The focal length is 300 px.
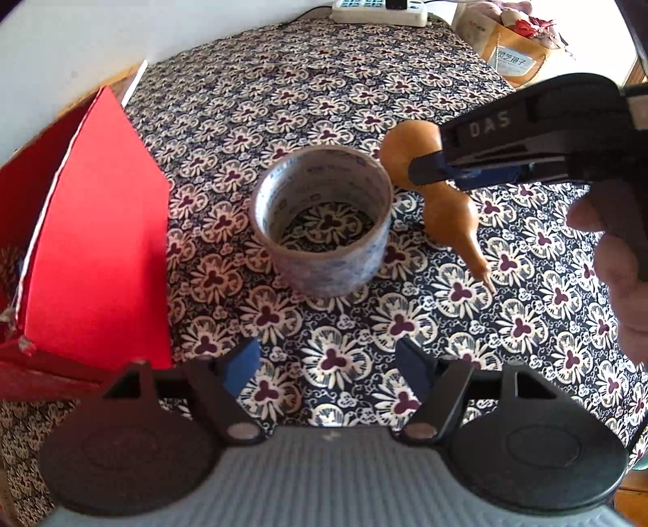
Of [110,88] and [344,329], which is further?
[110,88]

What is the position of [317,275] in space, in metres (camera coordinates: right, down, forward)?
(-0.009, 0.003, 0.165)

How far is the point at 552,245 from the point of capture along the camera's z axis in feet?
0.671

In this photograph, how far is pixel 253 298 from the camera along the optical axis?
20.3 centimetres

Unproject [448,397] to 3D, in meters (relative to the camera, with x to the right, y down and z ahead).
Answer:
(0.031, 0.034, 0.072)

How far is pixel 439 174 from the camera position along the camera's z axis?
0.155 m

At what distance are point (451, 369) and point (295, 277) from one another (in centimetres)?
10.9

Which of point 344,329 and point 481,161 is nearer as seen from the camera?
point 481,161

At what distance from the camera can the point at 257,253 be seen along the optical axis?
0.217 metres

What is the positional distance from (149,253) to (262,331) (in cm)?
10.5

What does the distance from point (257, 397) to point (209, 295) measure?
8.1 cm

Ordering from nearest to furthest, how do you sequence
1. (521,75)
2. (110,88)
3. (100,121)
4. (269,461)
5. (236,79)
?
(269,461) < (100,121) < (236,79) < (110,88) < (521,75)

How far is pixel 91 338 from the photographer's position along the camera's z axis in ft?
0.358

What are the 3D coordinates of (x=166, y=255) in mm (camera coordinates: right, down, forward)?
(-140, -12, 224)

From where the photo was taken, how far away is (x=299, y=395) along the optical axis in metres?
0.174

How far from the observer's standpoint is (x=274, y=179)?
0.181m

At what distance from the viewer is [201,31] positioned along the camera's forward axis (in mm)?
397

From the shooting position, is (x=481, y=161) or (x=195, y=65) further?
(x=195, y=65)

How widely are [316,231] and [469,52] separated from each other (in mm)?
399

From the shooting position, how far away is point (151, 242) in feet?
0.660

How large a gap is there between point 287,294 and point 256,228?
6.0cm

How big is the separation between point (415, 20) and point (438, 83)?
208mm

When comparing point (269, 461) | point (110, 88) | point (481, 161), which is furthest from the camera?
point (110, 88)
